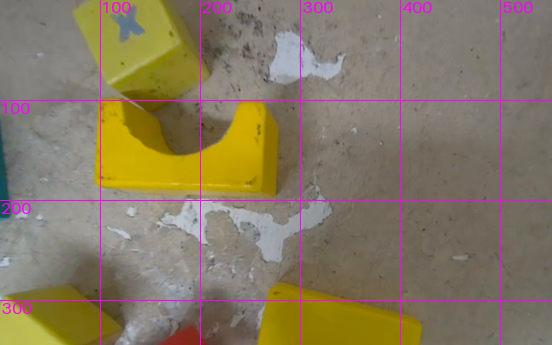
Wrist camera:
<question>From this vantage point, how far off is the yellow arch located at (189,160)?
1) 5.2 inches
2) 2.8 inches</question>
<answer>1</answer>
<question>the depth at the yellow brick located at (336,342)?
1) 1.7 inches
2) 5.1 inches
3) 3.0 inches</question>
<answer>2</answer>
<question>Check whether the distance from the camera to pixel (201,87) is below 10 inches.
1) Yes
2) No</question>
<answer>1</answer>
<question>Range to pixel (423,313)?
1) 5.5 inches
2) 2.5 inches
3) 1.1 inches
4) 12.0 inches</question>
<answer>1</answer>
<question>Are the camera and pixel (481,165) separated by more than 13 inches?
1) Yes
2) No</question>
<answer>2</answer>
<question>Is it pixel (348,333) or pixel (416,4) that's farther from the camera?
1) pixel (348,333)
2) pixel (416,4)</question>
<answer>2</answer>
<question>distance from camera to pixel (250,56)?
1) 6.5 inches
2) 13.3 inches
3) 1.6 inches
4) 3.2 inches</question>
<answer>1</answer>
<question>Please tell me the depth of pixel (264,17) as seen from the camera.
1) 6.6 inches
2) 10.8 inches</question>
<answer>1</answer>
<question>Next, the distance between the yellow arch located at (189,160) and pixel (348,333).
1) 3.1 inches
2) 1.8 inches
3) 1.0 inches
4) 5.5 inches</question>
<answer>1</answer>
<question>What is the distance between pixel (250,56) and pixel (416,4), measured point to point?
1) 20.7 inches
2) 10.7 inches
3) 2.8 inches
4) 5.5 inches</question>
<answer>3</answer>
